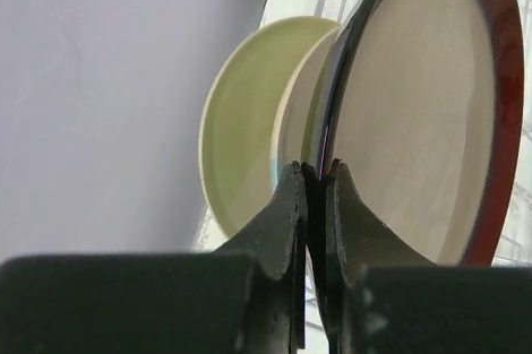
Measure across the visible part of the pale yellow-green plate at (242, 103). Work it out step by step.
True span ≈ 15.6 cm
Edges: (214, 212), (289, 18)
Span in the image = √((289 - 214)² + (212 - 18)²) = 208 px
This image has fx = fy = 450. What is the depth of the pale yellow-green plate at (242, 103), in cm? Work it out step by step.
Distance from the camera = focal length · true span / span in the image = 450 · 15.6 / 208 = 33.8 cm
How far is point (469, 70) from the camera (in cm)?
23.5
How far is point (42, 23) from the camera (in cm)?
41.6
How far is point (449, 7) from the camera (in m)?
0.207
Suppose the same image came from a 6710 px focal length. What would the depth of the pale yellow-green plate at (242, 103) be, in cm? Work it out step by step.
Distance from the camera = focal length · true span / span in the image = 6710 · 15.6 / 208 = 503.2 cm
